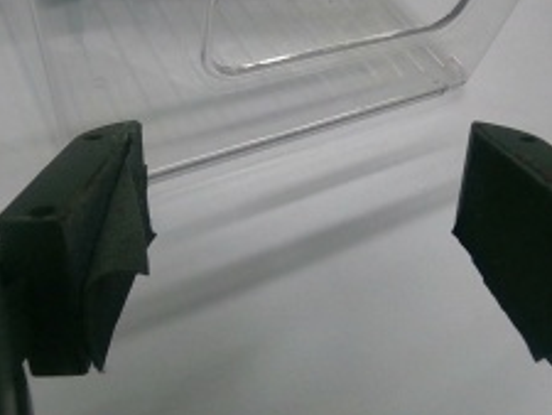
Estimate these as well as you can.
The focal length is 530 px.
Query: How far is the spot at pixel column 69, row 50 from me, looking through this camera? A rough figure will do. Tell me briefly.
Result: Somewhere near 0.11 metres.
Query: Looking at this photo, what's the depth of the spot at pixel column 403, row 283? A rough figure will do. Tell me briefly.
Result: The camera is 0.16 metres from the spot at pixel column 403, row 283.
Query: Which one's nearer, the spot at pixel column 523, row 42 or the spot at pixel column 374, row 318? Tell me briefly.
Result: The spot at pixel column 374, row 318 is closest.
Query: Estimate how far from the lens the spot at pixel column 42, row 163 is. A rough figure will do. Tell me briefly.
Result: Close to 0.16 metres.
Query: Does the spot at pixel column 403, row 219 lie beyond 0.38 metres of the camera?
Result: no
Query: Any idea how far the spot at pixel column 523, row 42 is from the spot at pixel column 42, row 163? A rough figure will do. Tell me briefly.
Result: Just about 0.21 metres.
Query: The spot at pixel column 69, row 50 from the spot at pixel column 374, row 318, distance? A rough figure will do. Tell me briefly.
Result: 0.10 metres or so.
